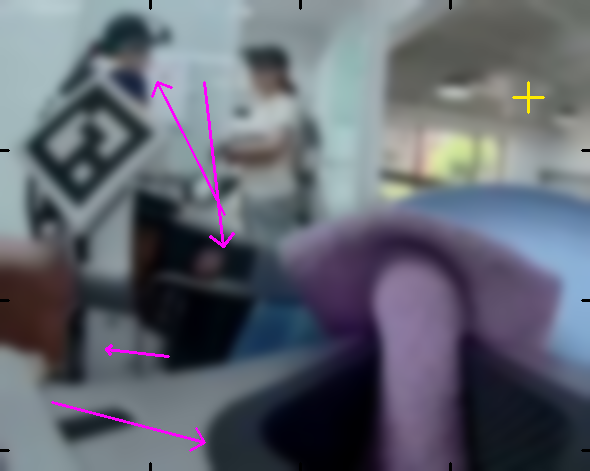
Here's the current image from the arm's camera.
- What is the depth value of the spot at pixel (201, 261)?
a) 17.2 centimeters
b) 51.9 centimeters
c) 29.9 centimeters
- a
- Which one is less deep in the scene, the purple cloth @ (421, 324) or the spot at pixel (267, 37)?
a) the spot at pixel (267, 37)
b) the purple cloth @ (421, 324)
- b
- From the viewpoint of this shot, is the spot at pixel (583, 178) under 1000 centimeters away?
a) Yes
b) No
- a
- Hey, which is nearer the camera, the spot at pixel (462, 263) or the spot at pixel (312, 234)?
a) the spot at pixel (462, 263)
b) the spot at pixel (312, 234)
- a
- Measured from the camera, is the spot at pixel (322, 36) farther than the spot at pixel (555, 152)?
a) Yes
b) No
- b
